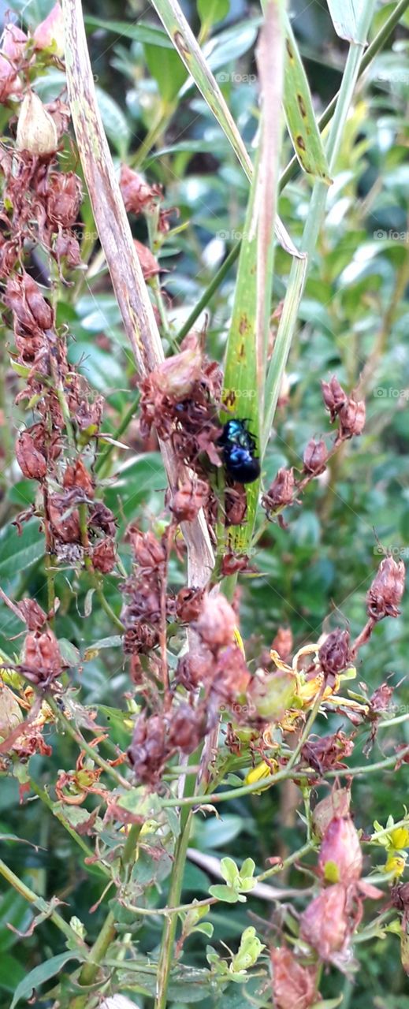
Between the hairy plant stem near (107, 925) and the dried seed pod near (326, 922), the distance is 4.5 centimeters.
Taking depth into account, the blue beetle near (239, 452) and the narrow grass blade near (302, 113) are 4.2 centimeters apart.
Width-wise, the narrow grass blade near (302, 113) comes in at 0.3 centimeters.
The estimated depth of the narrow grass blade near (302, 113) from the camera is 17.6 centimeters.
Of the hairy plant stem near (107, 925) and the dried seed pod near (326, 922), the one with the larger depth is the hairy plant stem.
